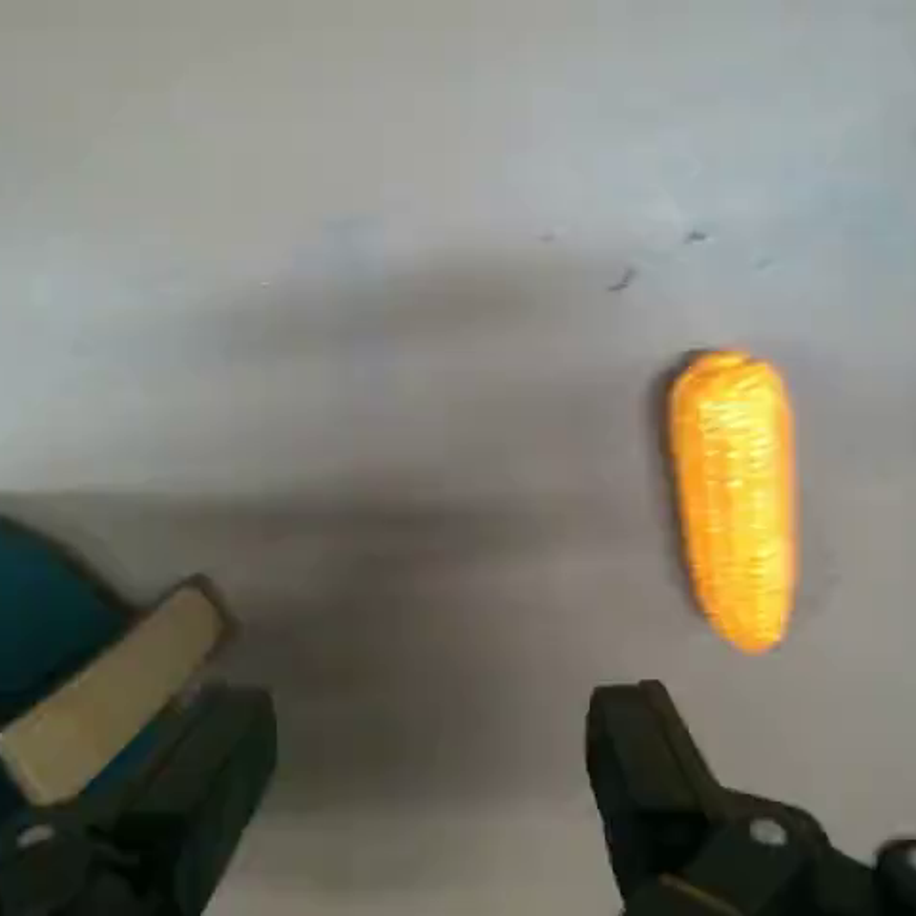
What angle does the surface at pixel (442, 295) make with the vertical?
90 degrees
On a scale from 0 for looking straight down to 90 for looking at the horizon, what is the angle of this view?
17 degrees
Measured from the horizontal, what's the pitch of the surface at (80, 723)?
84 degrees
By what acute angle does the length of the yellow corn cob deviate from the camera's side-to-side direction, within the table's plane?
79 degrees
